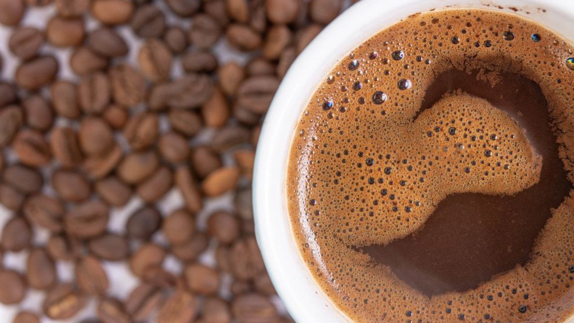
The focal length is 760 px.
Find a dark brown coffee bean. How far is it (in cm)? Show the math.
Pixel: (188, 188)
Edge pixels: (179, 167), (197, 211)
Span in the image = √((197 − 179)² + (211 − 167)²) = 48 px
Actual span ≈ 1.1 cm
Distance from the camera = focal length × actual span ÷ span in the image = 760 × 1.1 ÷ 48 = 17.4 cm
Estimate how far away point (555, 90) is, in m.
0.142
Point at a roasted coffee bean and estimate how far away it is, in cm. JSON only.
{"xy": [40, 269], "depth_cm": 18.0}
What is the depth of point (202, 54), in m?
0.177
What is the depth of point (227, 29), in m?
0.180
